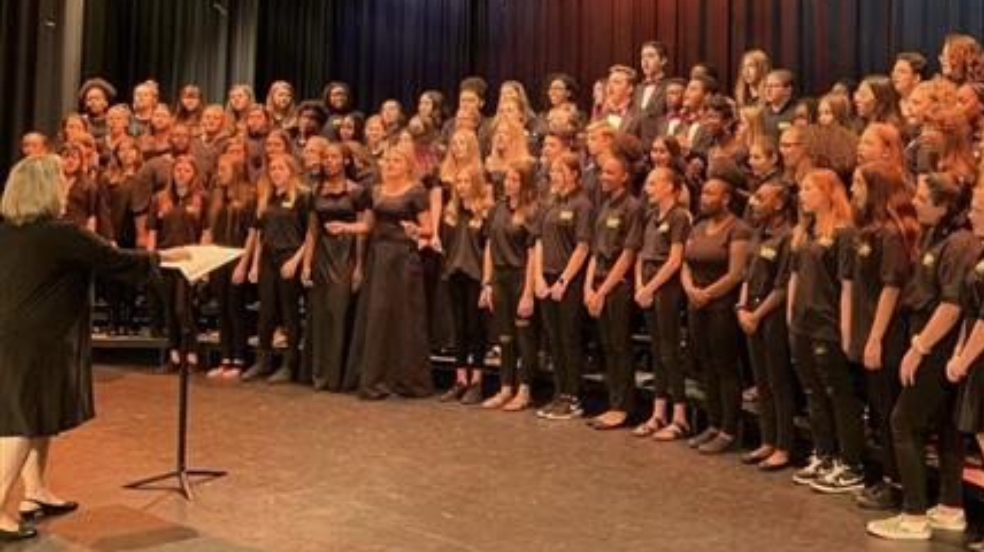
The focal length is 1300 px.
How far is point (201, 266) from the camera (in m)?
5.102
